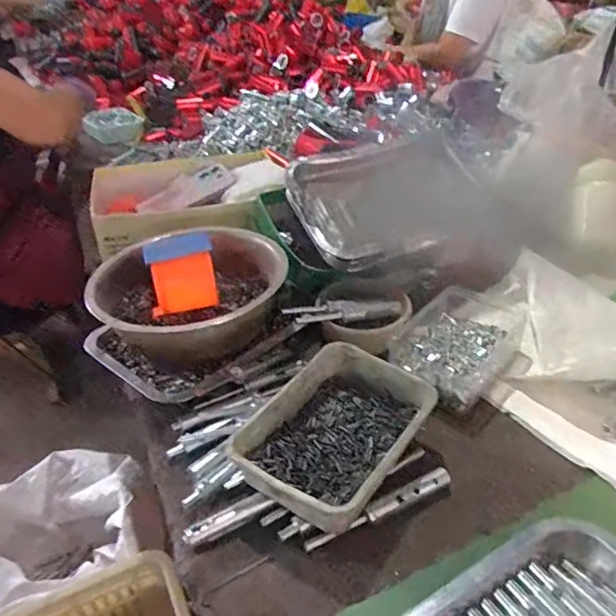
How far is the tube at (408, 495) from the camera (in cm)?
46.9
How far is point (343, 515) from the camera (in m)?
0.466
